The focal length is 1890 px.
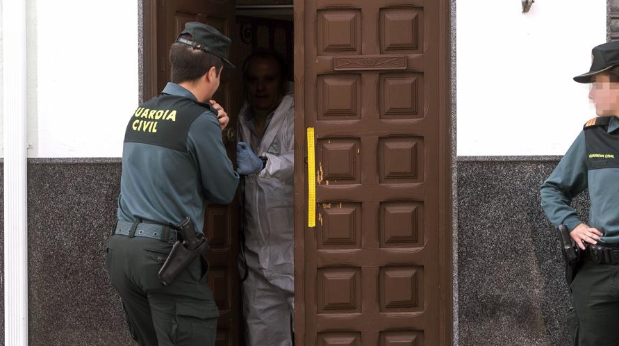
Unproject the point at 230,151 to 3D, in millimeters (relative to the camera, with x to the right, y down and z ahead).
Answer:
(-490, -132, 11823)

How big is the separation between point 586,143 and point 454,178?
1.45m

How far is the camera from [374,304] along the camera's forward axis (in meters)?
10.5

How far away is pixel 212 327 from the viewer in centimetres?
879

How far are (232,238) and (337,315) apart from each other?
1356mm

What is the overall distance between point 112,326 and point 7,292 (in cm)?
59

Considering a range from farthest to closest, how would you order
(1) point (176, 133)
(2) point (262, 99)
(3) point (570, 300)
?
(2) point (262, 99) > (3) point (570, 300) > (1) point (176, 133)

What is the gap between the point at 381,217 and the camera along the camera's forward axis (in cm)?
1044

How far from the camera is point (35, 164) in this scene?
10.3 m

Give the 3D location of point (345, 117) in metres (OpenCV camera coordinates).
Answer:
(0.20, -0.31, 10.45)

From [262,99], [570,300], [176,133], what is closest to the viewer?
[176,133]

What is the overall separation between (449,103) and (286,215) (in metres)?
1.72

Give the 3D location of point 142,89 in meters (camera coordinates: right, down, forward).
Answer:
(-0.90, -0.45, 10.24)

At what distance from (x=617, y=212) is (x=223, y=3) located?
12.5 feet

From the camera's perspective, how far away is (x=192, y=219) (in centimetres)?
865

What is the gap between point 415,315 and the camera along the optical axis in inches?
410

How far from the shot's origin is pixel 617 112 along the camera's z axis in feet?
28.1

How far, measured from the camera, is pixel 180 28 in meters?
10.7

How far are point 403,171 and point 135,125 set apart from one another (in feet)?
7.09

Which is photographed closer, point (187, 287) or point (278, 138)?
point (187, 287)

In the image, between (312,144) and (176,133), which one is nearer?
(176,133)

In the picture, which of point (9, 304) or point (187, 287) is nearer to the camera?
point (187, 287)

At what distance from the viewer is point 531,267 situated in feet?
32.9
